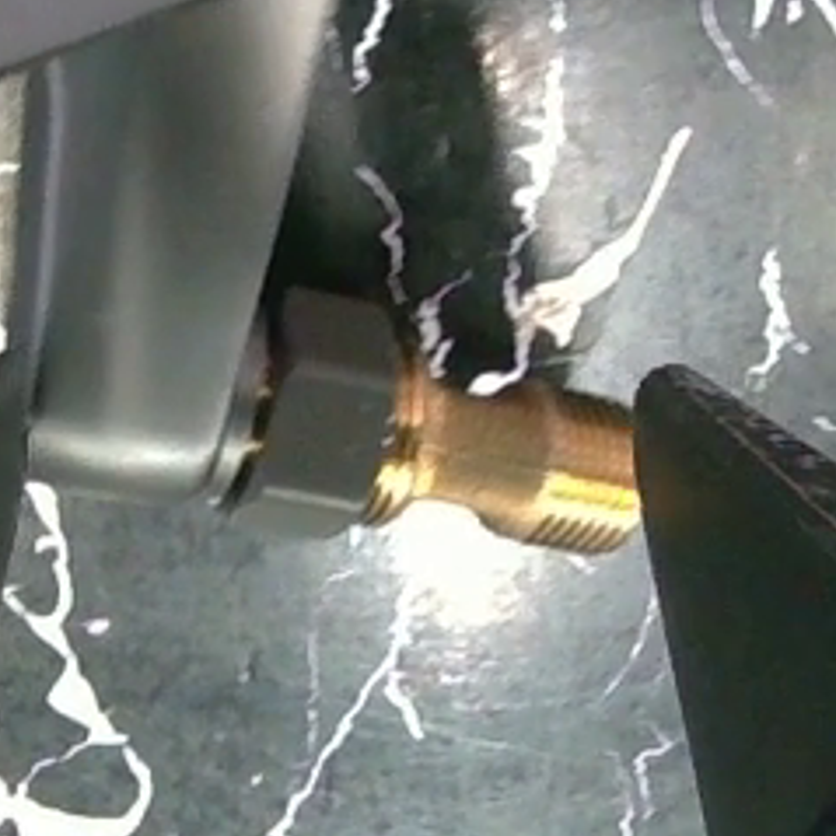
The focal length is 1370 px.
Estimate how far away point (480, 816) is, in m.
0.20
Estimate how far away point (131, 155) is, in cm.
14.9
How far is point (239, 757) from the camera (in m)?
0.20
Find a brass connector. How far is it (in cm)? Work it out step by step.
Position in the image: (536, 456)
Edges: (499, 532), (531, 382)
Span in pixels = √((531 − 499)² + (532 − 382)²) = 153 px
Actual span ≈ 1.9 cm
Distance from the camera = focal length × actual span ÷ span in pixels = 1370 × 1.9 ÷ 153 = 17.0 cm
